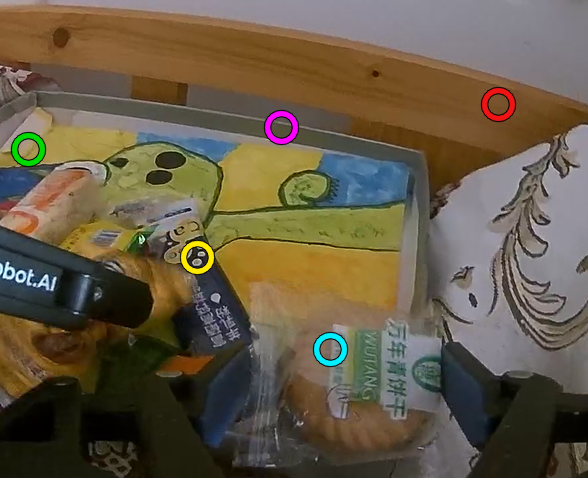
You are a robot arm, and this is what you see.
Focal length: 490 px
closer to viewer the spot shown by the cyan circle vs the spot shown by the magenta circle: the spot shown by the cyan circle
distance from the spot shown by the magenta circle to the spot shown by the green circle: 0.22 metres
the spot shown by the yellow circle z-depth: 0.27 metres
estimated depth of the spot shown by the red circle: 0.33 metres
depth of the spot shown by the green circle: 0.38 metres
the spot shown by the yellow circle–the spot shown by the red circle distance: 0.24 metres
